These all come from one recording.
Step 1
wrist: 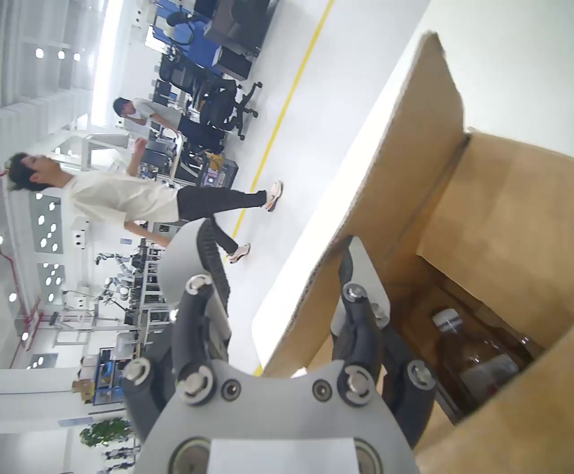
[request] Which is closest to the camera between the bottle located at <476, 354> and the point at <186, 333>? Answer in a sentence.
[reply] Of the bottle located at <476, 354> and the point at <186, 333>, the camera is closer to the point at <186, 333>.
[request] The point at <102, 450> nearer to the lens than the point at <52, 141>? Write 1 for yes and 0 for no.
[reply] 1
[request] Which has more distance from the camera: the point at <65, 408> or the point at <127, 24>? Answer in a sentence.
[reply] Between the point at <127, 24> and the point at <65, 408>, the more distant from the lens is the point at <127, 24>.
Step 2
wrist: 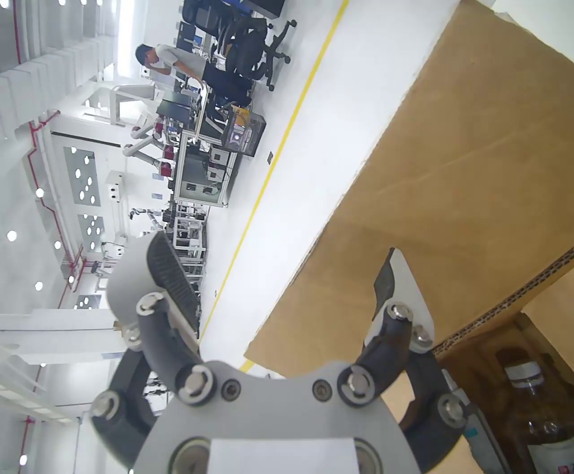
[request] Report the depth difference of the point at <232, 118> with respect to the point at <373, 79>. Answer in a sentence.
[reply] From the viewpoint, the point at <232, 118> is farther than the point at <373, 79> by approximately 4.0 feet.
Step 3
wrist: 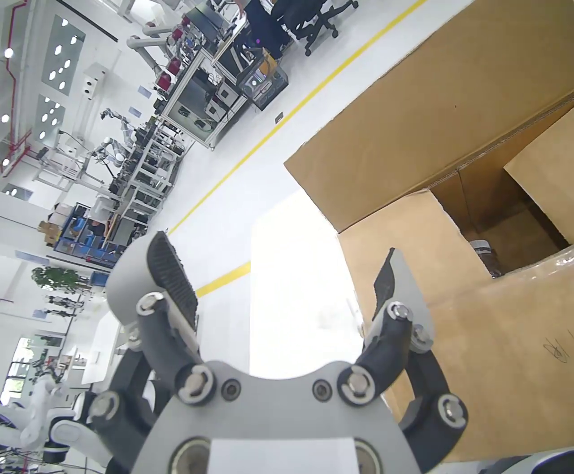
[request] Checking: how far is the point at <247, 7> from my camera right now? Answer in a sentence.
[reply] From the lens, the point at <247, 7> is about 7.8 feet away.
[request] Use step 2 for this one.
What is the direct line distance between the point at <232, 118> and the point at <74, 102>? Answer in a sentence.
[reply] The distance of the point at <232, 118> from the point at <74, 102> is about 15.9 feet.
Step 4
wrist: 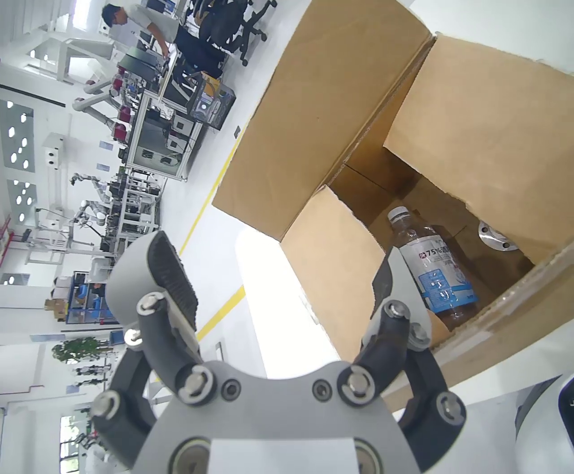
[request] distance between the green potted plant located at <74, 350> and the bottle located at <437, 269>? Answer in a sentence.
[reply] In the real scene, the green potted plant located at <74, 350> and the bottle located at <437, 269> are separated by 21.5 feet, point to point.
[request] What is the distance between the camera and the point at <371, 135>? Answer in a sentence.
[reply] The camera sees the point at <371, 135> at a depth of 0.8 feet.
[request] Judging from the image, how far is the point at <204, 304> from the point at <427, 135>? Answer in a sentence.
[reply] The distance from the point at <204, 304> to the point at <427, 135> is 8.2 feet.
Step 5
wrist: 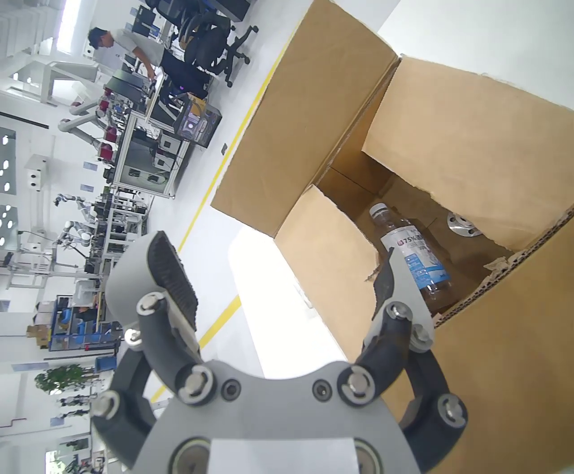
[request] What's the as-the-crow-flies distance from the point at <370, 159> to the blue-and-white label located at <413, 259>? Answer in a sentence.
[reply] The point at <370, 159> and the blue-and-white label located at <413, 259> sit about 0.6 feet from each other.
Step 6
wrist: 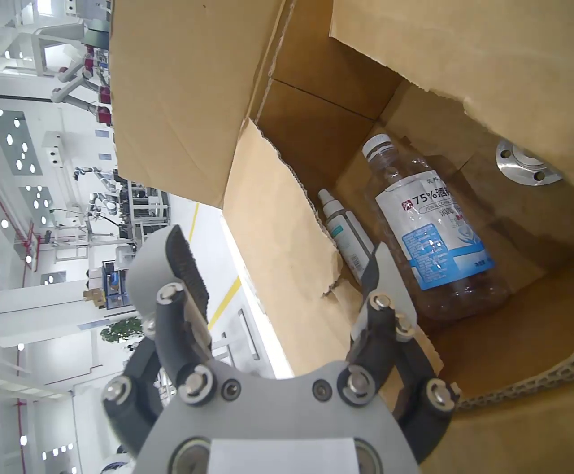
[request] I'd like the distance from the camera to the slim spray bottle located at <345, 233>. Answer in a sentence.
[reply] In this image, the depth of the slim spray bottle located at <345, 233> is roughly 0.9 feet.
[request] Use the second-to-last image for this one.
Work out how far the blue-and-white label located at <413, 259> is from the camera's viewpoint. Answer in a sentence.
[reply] The camera sees the blue-and-white label located at <413, 259> at a depth of 1.0 feet.
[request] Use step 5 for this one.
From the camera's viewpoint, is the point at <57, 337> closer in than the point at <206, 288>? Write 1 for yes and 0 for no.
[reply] 0
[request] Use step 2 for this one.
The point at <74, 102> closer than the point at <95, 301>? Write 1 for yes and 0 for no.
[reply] 1
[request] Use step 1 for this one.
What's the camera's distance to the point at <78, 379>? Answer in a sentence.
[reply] The camera sees the point at <78, 379> at a depth of 13.3 feet.
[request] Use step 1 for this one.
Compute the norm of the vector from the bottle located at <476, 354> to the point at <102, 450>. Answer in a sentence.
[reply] The actual distance between the bottle located at <476, 354> and the point at <102, 450> is close to 22.1 feet.
